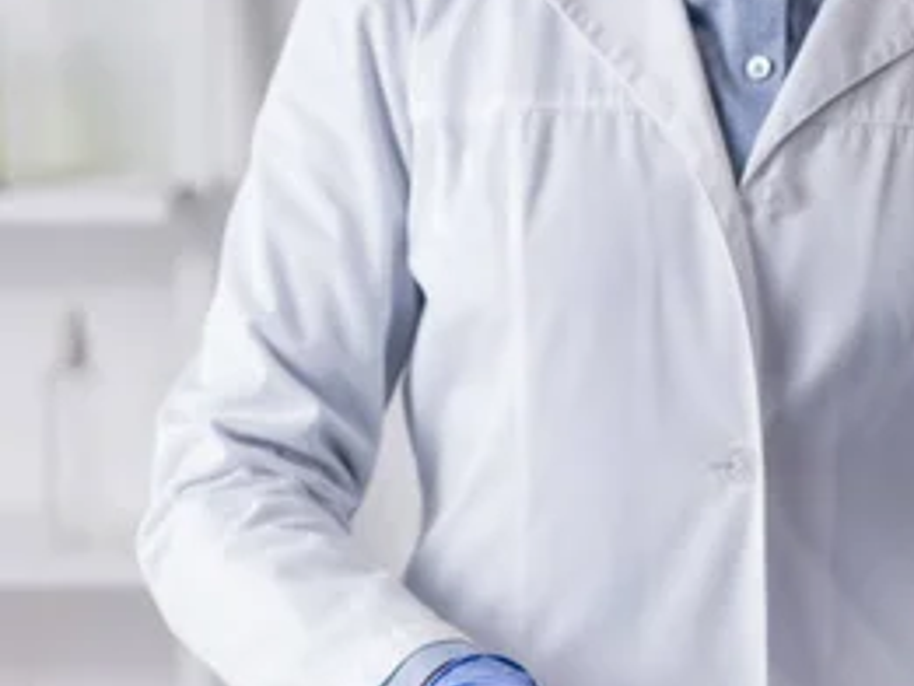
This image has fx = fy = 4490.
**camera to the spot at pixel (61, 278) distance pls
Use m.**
Maybe 3.49 metres.

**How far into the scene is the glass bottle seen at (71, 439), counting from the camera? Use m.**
It's roughly 3.47 metres from the lens.

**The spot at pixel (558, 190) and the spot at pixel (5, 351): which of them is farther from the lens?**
I'd go with the spot at pixel (5, 351).

